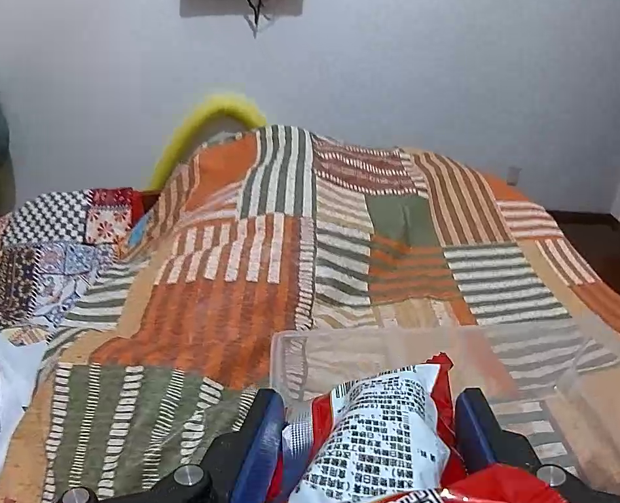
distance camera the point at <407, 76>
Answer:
1.40 metres.
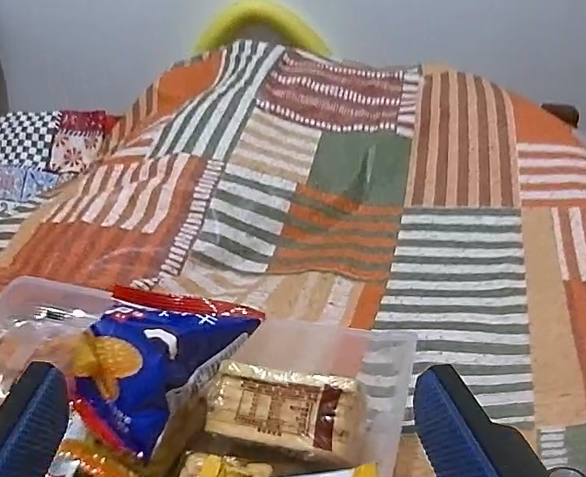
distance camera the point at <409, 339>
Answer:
0.26 metres.
